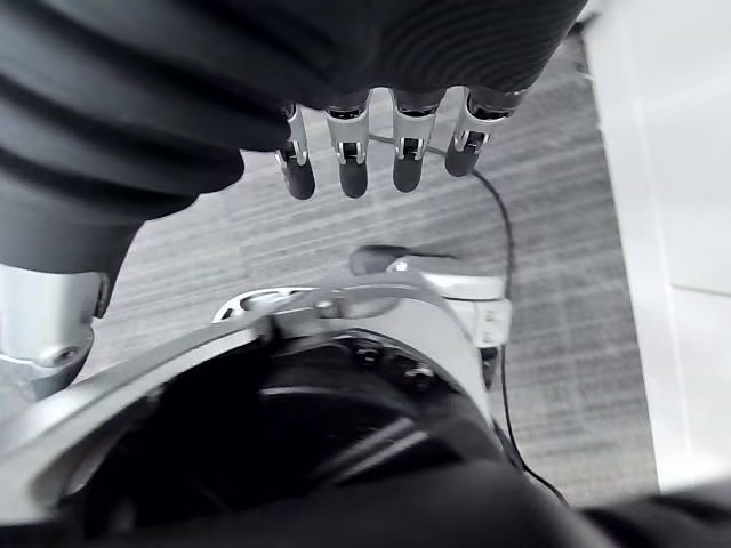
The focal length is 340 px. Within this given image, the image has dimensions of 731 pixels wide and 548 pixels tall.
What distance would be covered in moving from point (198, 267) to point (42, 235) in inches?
30.42

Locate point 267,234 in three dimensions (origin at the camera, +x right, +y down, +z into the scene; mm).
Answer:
(-199, -115, 764)

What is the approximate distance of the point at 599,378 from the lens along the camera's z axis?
72.0 centimetres

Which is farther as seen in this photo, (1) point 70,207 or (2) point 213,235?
(2) point 213,235

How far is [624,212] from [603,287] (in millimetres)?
146

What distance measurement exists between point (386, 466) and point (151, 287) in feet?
2.891

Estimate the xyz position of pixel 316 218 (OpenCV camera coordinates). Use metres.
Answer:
(-0.087, -0.146, 0.742)

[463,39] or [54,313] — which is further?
[54,313]

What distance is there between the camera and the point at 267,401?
0.141 meters

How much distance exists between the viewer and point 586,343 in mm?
711

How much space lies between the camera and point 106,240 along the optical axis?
0.098 m

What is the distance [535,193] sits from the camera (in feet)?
2.221

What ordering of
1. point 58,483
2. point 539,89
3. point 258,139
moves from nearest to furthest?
point 258,139 → point 58,483 → point 539,89

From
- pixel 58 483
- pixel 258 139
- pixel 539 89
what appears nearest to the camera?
pixel 258 139

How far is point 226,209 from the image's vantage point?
771 millimetres

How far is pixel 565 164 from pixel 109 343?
1132 mm

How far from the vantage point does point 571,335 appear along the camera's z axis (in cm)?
71.2

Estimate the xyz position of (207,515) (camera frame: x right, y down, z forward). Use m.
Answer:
(-0.047, 0.072, 0.108)

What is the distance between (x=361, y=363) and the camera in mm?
164

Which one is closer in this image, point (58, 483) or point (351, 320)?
point (58, 483)

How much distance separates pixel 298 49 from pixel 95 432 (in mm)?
132

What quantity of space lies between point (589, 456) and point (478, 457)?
2.734 ft

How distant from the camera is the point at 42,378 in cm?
14.6
